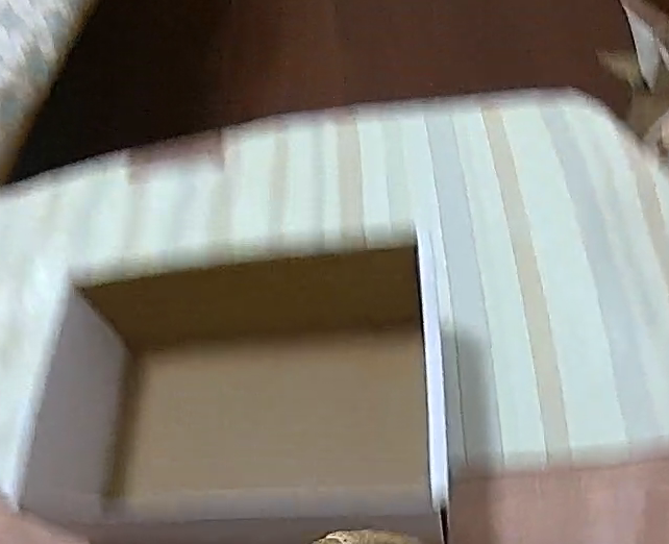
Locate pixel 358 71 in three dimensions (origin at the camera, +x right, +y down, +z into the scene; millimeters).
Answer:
(49, -400, 1230)

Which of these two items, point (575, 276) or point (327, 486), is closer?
point (327, 486)

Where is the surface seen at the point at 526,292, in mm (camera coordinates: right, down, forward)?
(98, 8, 320)

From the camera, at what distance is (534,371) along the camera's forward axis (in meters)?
0.292

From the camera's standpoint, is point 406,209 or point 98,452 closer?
point 98,452

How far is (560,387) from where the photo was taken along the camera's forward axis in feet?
0.934

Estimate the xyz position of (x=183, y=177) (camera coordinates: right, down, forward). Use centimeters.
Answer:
(-10.1, -6.6, 42.7)

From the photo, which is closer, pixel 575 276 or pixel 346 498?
pixel 346 498

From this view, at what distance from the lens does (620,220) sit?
13.22 inches

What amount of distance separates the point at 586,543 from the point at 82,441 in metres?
0.239

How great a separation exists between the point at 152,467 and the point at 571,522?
20.0 cm

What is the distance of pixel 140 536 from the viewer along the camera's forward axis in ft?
0.846

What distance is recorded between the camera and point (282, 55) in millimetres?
1318

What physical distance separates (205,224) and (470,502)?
232mm

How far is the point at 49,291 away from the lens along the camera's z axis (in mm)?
389

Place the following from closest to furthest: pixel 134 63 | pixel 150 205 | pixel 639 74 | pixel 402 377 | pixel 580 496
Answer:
pixel 580 496 < pixel 402 377 < pixel 150 205 < pixel 639 74 < pixel 134 63

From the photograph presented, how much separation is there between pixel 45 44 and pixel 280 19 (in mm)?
813

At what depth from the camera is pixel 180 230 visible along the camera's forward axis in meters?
0.395

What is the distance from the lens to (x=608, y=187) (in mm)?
351

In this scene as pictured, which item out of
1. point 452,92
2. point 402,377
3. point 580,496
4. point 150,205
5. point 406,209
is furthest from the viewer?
point 452,92

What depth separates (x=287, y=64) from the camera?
1.293 meters

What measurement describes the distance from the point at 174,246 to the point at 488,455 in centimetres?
22.6

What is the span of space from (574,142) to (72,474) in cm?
34.0
